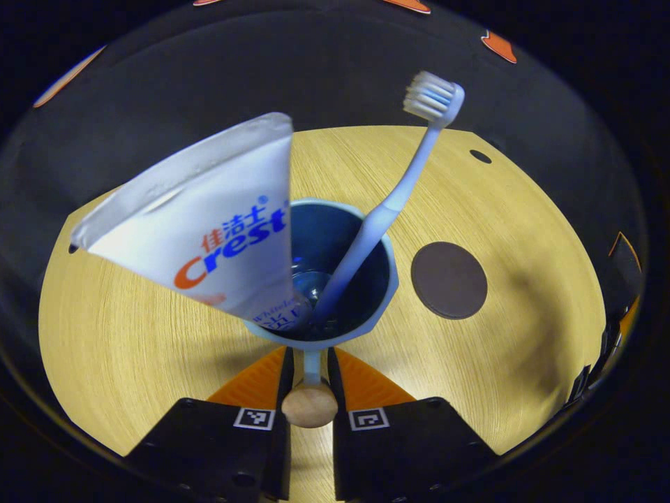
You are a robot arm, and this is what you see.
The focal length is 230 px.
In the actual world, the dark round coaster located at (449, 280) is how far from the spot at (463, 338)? about 75 mm
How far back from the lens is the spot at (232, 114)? about 294 mm
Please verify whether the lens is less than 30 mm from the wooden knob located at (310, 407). no
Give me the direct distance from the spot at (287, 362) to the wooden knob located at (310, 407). about 45 mm
